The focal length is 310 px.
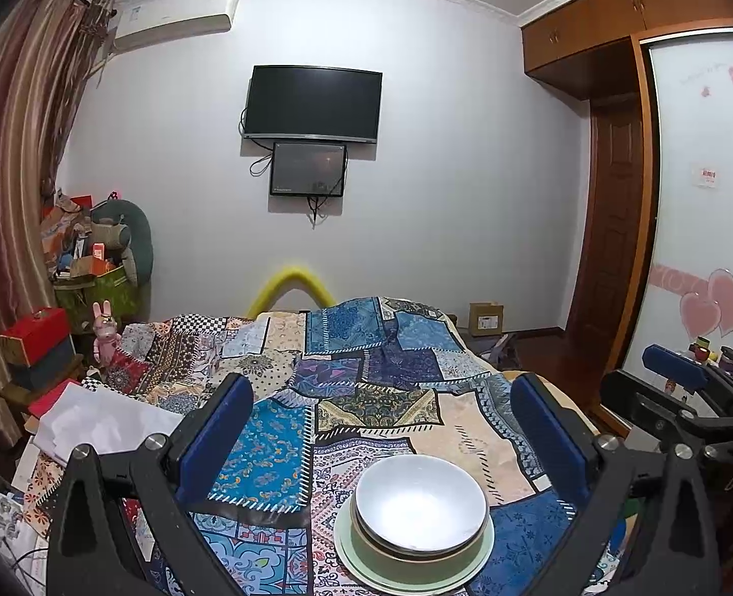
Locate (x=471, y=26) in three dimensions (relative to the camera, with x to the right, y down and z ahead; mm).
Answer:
(696, -1867, 1446)

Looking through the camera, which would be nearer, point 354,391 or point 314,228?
point 354,391

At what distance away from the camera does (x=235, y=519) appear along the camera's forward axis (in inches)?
12.39

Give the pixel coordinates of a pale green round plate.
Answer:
(476,563)

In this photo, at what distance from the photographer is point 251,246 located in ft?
5.487

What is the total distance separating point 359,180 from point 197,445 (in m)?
1.753

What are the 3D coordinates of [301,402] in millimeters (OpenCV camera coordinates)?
(-138, 218, 618)

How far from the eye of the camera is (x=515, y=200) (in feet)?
6.239

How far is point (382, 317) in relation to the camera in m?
1.017

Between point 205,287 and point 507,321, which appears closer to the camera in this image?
point 205,287

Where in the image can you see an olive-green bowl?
(412, 560)

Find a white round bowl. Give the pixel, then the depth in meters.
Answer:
(420, 505), 0.313 meters

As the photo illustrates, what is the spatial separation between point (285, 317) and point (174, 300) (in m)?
1.054

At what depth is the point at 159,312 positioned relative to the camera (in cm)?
165.6

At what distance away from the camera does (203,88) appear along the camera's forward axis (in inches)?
52.16

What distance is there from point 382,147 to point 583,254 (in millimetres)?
1761

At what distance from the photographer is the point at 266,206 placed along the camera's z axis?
1624 mm

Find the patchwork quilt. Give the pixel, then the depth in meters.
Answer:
(276, 446), 0.477 meters

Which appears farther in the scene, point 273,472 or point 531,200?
point 531,200

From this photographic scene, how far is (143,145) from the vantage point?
134.1 centimetres

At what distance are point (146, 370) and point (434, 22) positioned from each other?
2.422m
